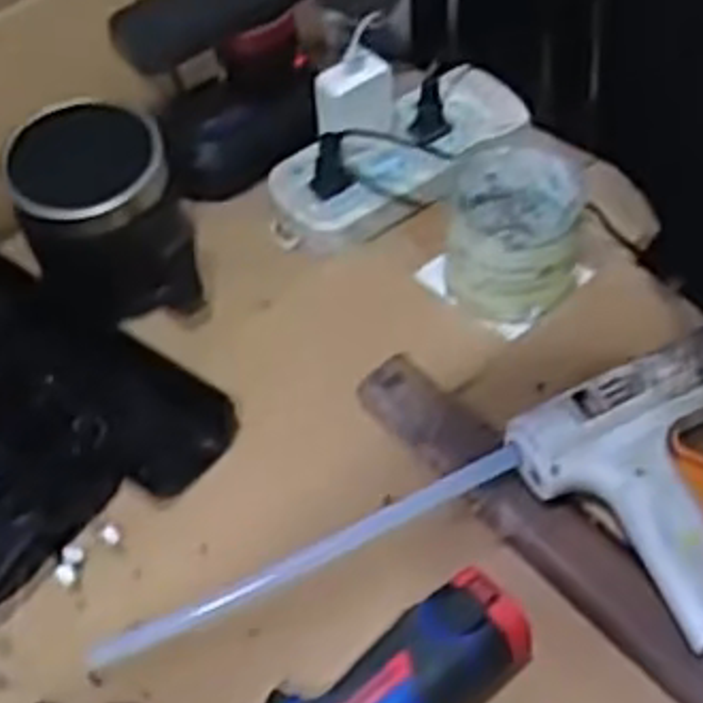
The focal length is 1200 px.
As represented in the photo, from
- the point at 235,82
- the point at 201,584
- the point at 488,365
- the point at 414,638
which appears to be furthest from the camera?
the point at 235,82

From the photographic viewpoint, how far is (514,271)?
0.728 m

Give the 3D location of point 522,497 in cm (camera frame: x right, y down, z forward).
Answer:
(9.6, 8.1, 66.2)

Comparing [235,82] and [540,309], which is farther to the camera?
[235,82]

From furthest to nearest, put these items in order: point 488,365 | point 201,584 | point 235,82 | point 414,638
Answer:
1. point 235,82
2. point 488,365
3. point 201,584
4. point 414,638

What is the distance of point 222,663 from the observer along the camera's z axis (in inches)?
24.89

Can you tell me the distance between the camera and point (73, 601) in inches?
26.30

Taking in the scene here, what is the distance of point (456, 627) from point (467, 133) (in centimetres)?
39.3

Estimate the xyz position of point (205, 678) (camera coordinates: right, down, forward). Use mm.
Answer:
(-77, 172, 631)

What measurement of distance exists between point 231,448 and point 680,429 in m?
0.263

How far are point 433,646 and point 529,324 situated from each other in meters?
0.246

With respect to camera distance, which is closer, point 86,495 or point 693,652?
point 693,652

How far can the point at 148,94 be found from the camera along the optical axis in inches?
34.80

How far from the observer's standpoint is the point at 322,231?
31.38 inches

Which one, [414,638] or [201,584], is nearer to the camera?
[414,638]

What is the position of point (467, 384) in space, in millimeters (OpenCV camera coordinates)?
(71, 20, 732)

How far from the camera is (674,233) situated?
40.96 inches

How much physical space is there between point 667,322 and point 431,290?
0.153 metres

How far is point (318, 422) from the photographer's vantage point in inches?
28.34

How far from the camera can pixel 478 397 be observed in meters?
0.725

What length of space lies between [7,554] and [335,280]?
0.276 metres

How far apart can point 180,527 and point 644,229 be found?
399 millimetres

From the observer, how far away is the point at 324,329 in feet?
2.511
